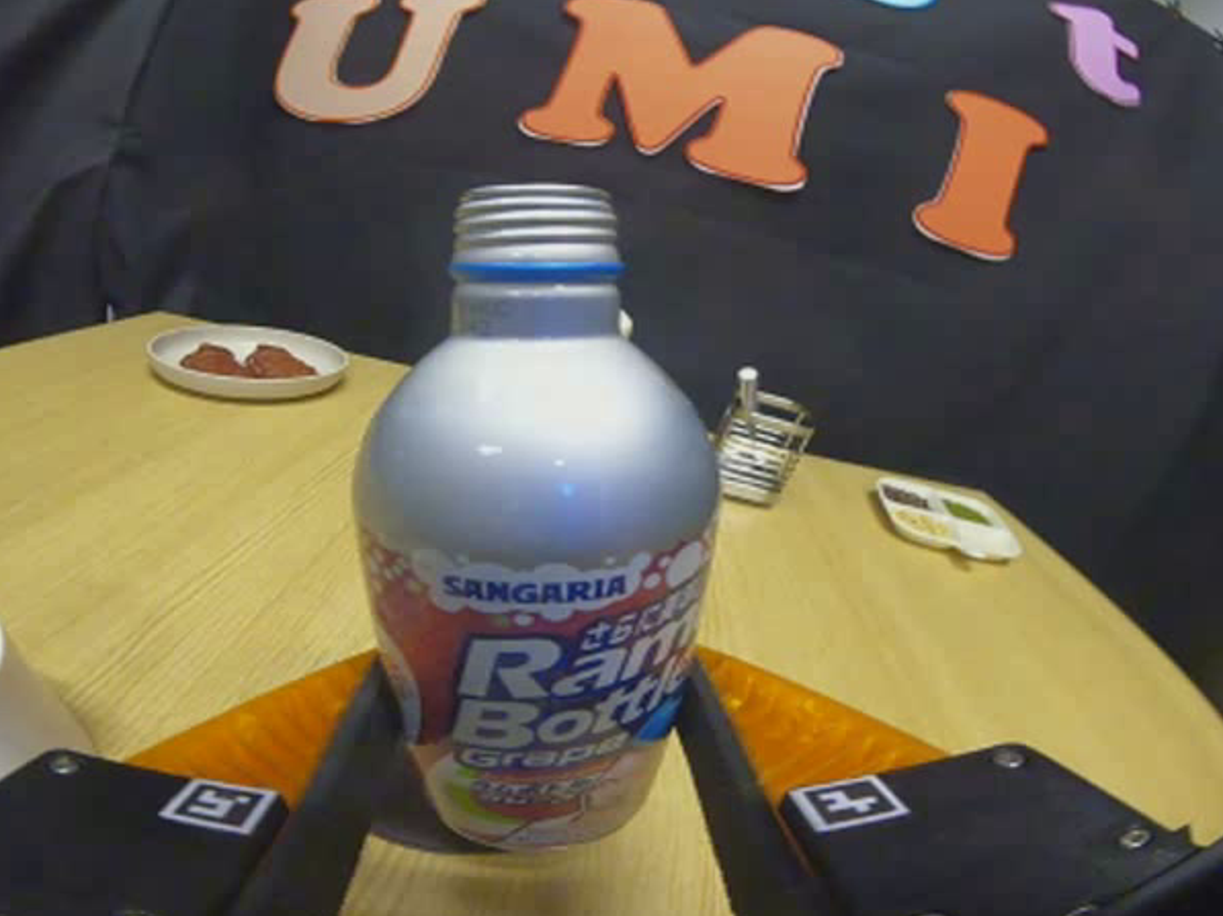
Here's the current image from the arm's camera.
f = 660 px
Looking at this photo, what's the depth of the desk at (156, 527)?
33.1 cm
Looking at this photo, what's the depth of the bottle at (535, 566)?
9.5 cm
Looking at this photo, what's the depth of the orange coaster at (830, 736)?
9.5 cm
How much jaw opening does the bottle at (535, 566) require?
6.0 cm
